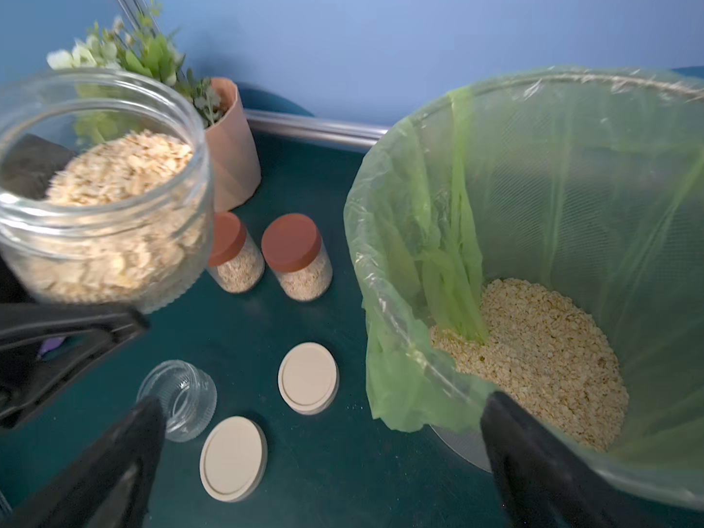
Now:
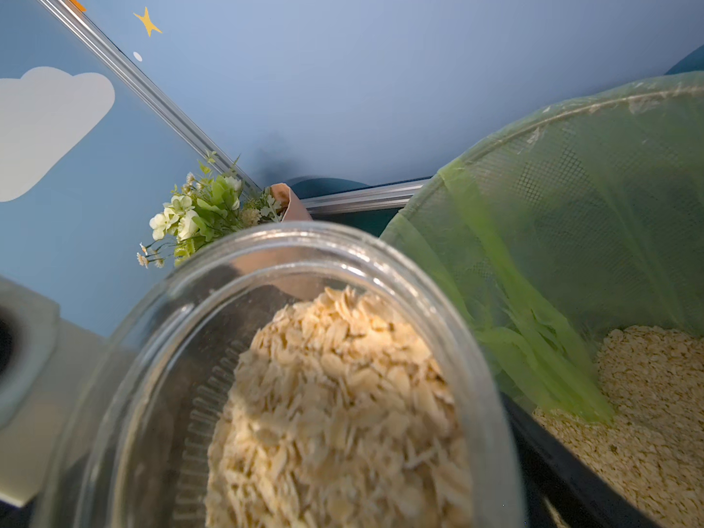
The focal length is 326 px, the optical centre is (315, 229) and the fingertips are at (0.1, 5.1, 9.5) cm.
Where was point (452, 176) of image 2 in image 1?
[460, 101]
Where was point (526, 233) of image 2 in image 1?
[483, 178]
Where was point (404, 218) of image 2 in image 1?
[409, 125]
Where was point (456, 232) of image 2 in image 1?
[438, 155]
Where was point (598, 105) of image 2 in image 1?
[590, 77]
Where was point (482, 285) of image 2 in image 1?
[437, 212]
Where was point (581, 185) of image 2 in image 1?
[542, 146]
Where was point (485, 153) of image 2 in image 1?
[491, 90]
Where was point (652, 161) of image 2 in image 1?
[601, 139]
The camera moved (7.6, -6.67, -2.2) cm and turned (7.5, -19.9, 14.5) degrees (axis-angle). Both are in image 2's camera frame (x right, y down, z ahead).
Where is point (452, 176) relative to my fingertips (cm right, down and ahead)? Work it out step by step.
In image 1: (460, 101)
Lens distortion: small
Corrected for the turn = (460, 101) rotated by (-7.5, 19.9, -14.5) degrees = (570, 72)
Disparity in x = 570 - 452 = 118 px
Pixels from centre = 570 - 315 = 255 px
Depth = (focal length * move right - pixels from centre * move ahead) / disparity = (326 * 7.6 - 255 * (-2.2)) / 118 = (2477.6 - (-561)) / 118 = 3038.6 / 118 = 25.8 cm
Right of the camera: about 10.8 cm
Down from the camera: about -3.8 cm
From the fingertips = (right, down, depth) - fingertips = (10.8, -3.8, 25.8) - (0.1, 5.1, 9.5) = (10.7, -8.9, 16.3) cm
Between the fingers? no
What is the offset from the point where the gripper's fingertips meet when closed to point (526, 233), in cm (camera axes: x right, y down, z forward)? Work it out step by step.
In image 1: (483, 178)
Lens distortion: small
Corrected for the turn = (483, 178) rotated by (-7.5, 19.9, -14.5) degrees = (638, 145)
Disparity in x = 638 - 526 = 112 px
Pixels from centre = 638 - 315 = 323 px
Depth = (focal length * move right - pixels from centre * move ahead) / disparity = (326 * 7.6 - 323 * (-2.2)) / 112 = (2477.6 - (-710.6)) / 112 = 3188.2 / 112 = 28.5 cm
Right of the camera = (x - centre x) * depth / focal length = (526 - 315) * 28.5 / 326 = 18.4 cm
Down from the camera = (y - centre y) * depth / focal length = (233 - 229) * 28.5 / 326 = 0.3 cm
From the fingertips = (right, down, depth) - fingertips = (18.4, 0.3, 28.5) - (0.1, 5.1, 9.5) = (18.3, -4.8, 19.0) cm
Between the fingers? no
